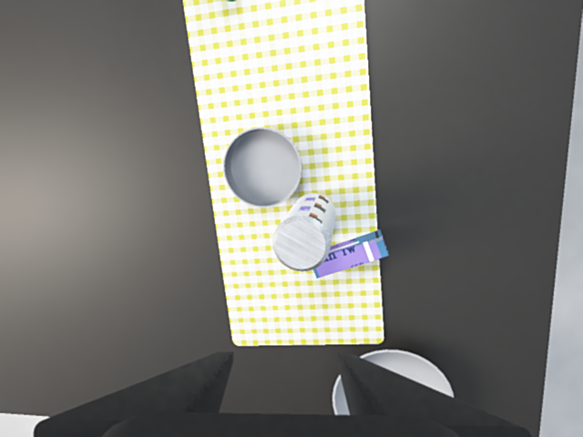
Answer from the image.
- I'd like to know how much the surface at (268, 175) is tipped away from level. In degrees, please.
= 0
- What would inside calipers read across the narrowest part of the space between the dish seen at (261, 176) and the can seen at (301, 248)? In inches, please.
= 0.4
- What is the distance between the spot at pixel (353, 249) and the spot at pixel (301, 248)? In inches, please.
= 4.5
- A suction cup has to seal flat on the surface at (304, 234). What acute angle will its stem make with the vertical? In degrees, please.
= 0
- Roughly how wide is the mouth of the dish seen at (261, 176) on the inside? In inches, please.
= 3.5
